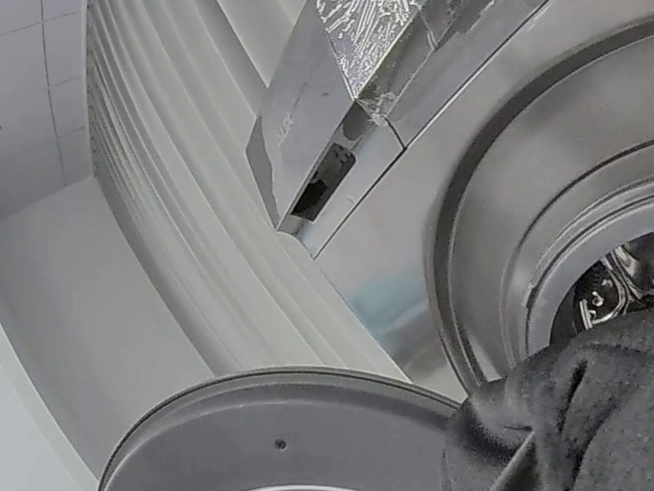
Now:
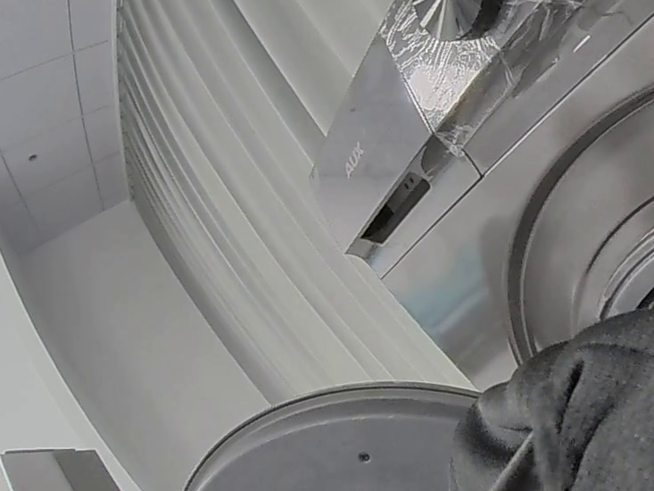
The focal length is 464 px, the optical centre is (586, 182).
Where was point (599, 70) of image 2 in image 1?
[523, 31]
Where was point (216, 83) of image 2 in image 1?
[181, 58]
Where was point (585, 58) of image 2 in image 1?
[509, 16]
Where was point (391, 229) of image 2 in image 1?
[321, 205]
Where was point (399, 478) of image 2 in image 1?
[316, 468]
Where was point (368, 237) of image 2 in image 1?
[298, 213]
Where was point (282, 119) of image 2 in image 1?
[244, 97]
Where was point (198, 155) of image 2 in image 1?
[161, 132]
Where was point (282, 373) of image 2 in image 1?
[237, 358]
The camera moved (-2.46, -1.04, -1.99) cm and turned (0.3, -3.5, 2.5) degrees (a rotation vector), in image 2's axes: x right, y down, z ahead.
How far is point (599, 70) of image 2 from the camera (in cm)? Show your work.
Match in image 1: (523, 31)
Lens distortion: small
Without the rotation = (523, 31) rotated by (-0.3, 3.5, -2.5) degrees = (545, 37)
Disparity in x = 545 - 599 = -54 px
Pixels from centre = 545 - 586 = -41 px
Depth = (focal length · move right - pixels from centre · move ahead) / disparity = (464 · (-2.46) - (-41) · (-1.99)) / (-54) = (-1141.44 - 81.59) / (-54) = -1223.03 / (-54) = 22.6 cm
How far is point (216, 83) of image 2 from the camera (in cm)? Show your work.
Match in image 1: (181, 58)
Lens distortion: too large to triangulate
Depth by eye ≈ 141.6 cm
